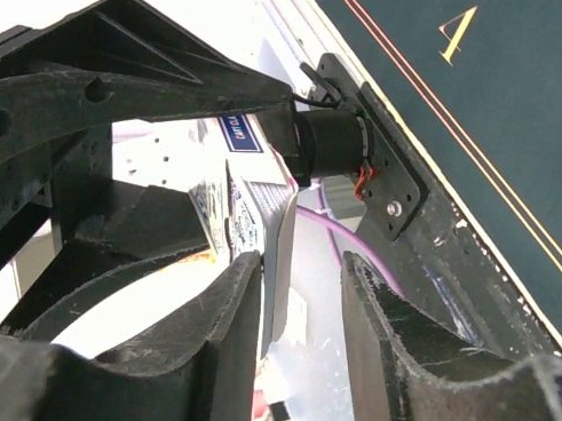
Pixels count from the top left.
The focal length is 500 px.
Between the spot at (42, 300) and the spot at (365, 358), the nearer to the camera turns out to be the spot at (365, 358).
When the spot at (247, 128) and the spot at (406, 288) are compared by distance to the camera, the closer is the spot at (247, 128).
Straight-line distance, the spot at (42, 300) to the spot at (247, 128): 10.3 cm.
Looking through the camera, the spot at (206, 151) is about 20.1 cm away.
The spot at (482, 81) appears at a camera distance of 33.2 cm.
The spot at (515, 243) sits 32.6 cm from the camera.
